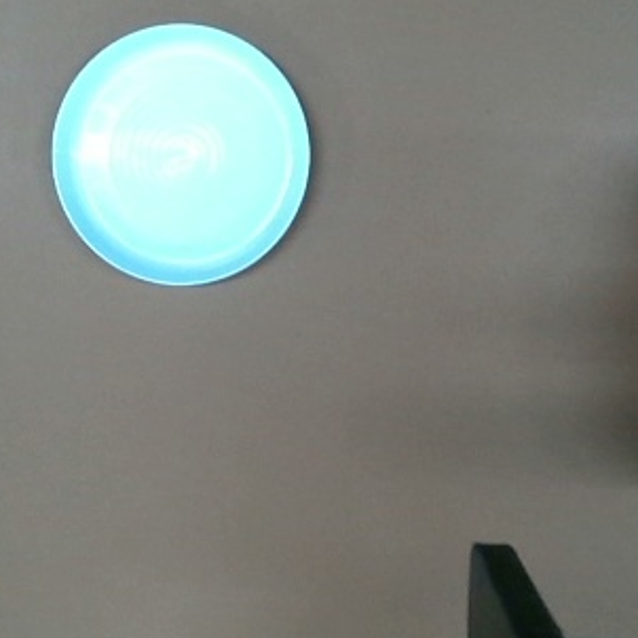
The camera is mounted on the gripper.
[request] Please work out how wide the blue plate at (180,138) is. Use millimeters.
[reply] I'd estimate 184 millimeters.
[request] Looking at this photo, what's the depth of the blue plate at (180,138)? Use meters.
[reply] 0.593 meters.
